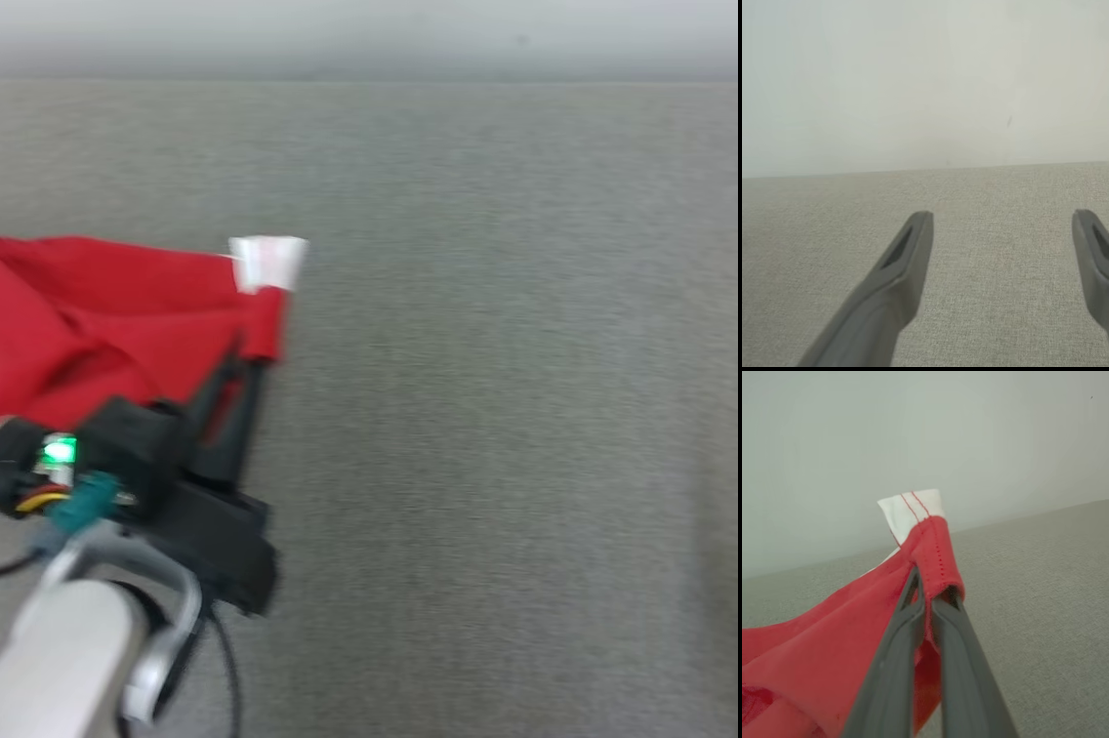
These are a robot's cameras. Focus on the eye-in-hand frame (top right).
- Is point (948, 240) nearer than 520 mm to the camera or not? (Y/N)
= Y
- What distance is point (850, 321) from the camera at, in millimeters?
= 76
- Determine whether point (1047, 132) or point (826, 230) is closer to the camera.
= point (826, 230)
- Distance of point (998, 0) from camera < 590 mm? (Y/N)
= Y
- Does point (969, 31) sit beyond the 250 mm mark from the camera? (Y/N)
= Y
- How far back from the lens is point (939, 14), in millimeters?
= 492
